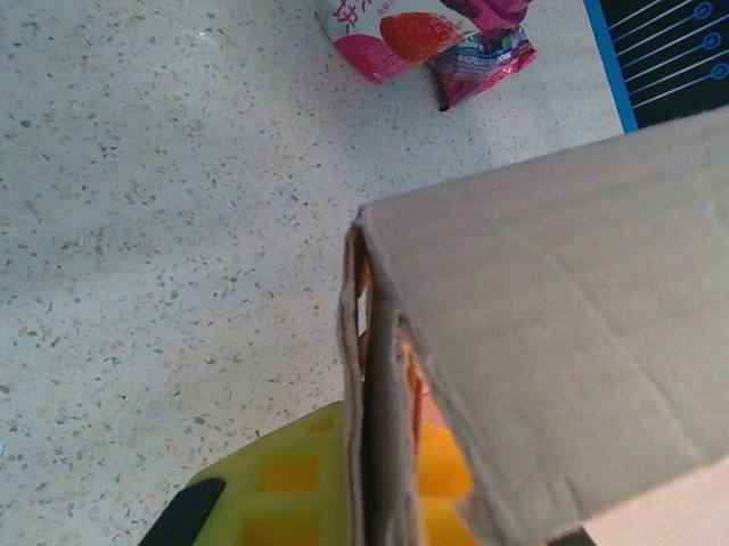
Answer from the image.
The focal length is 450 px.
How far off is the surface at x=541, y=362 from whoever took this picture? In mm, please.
47 mm.
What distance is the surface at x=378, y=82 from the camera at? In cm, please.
29.7 cm.
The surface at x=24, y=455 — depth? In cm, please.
16.2 cm.
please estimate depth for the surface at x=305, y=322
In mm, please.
240 mm.
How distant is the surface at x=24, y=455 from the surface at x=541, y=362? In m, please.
0.193 m.
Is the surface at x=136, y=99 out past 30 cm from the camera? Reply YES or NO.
NO.
